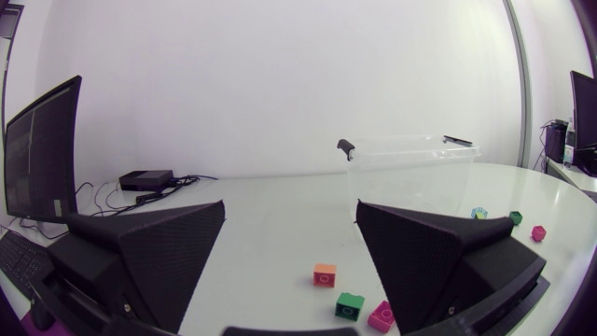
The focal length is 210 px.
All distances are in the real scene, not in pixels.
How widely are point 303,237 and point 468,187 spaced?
57.4cm

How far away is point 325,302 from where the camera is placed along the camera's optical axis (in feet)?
0.765

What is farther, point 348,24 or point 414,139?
point 348,24

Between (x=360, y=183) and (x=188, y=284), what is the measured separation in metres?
0.311

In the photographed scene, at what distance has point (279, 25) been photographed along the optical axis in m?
0.701

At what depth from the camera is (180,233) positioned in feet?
0.206

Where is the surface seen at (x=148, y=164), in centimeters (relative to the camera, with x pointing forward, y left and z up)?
(83.0, 65.8, -5.8)

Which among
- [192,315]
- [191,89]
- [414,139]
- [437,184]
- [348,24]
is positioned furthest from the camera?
[191,89]

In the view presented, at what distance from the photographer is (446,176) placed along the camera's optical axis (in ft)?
1.032

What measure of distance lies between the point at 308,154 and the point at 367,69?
0.402m

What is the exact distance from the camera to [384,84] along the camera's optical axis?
28.98 inches

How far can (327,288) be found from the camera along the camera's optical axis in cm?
26.0

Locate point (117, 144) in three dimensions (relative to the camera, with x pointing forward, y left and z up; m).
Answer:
(0.815, 0.881, 0.041)

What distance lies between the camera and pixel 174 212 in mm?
68

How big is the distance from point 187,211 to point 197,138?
80.4 centimetres

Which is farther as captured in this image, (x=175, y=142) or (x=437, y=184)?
(x=175, y=142)

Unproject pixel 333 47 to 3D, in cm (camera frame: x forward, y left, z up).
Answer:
(71.5, -16.4, 39.5)

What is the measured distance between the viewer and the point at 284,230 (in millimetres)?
439

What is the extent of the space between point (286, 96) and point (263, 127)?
0.144 metres

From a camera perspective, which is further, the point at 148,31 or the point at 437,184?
the point at 148,31

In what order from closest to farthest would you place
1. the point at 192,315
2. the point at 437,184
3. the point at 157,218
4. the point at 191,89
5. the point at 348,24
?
the point at 157,218, the point at 192,315, the point at 437,184, the point at 348,24, the point at 191,89

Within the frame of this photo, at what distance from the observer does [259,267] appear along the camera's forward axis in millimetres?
320

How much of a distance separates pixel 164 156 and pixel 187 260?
0.914m
